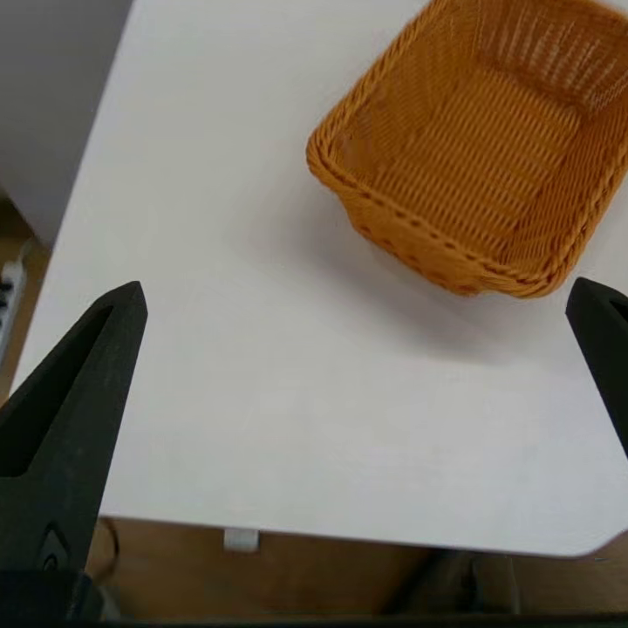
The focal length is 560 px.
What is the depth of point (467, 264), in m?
0.350
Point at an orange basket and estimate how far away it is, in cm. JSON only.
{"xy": [476, 145], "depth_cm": 48.8}
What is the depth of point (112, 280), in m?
0.422
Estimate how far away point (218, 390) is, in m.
0.397
